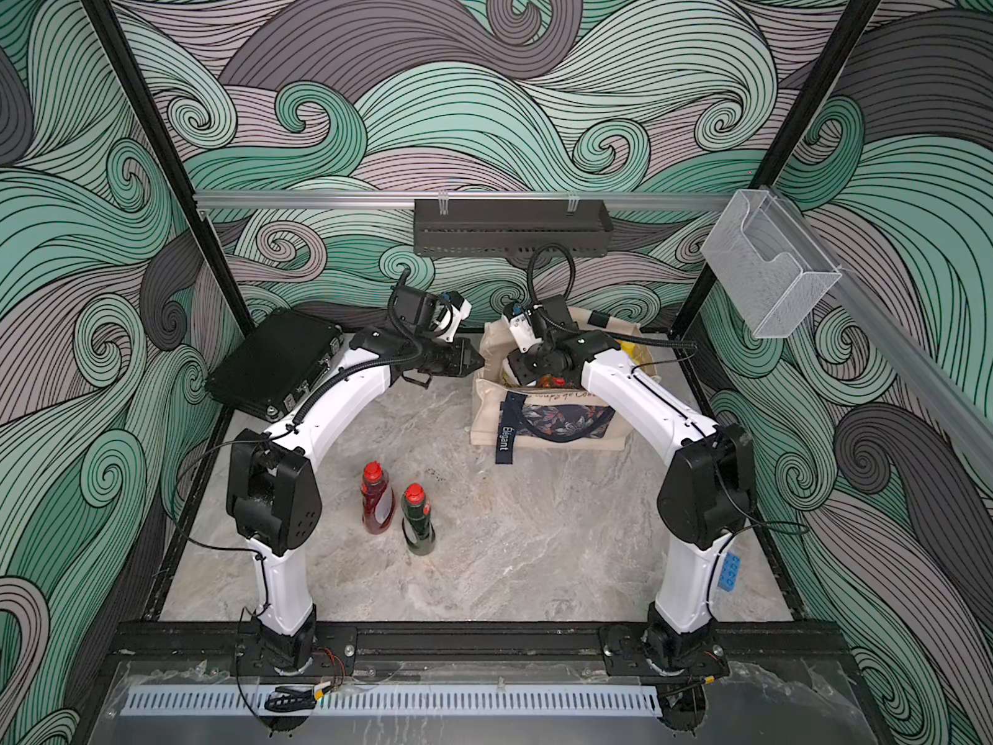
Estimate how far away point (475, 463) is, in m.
0.98
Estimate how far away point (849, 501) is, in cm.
76.0
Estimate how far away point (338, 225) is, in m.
1.05
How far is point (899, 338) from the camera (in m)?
0.65
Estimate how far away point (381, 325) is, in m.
1.26
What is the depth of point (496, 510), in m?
0.91
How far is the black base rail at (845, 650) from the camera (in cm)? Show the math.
Actual size ≈ 9.7 cm
Endpoints: (844, 620), (846, 680)
Size in the image = √((846 − 844)² + (680 − 620)²) = 60 px
Focal length ≈ 450 px
Depth = focal length × actual size ÷ size in the image = 450 × 9.7 ÷ 60 = 72.8 cm
